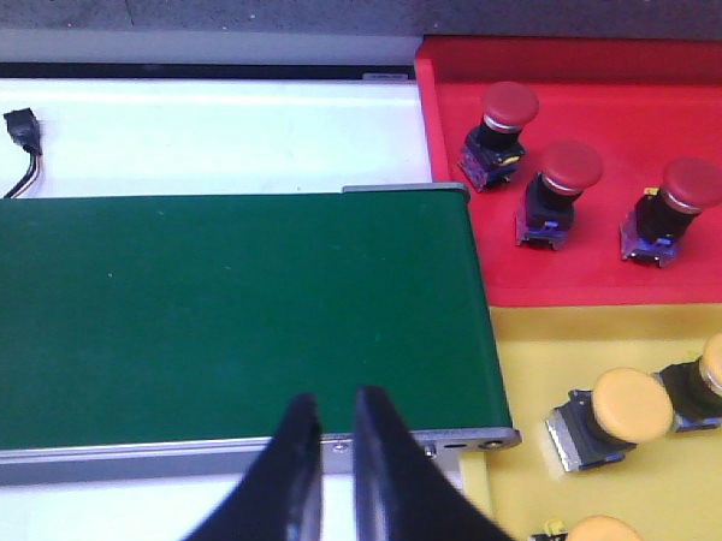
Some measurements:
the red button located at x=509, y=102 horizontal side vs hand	Right.
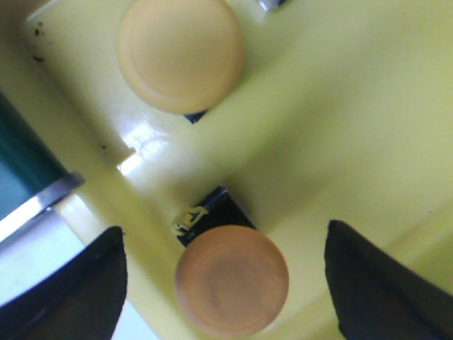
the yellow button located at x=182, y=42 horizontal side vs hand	Left.
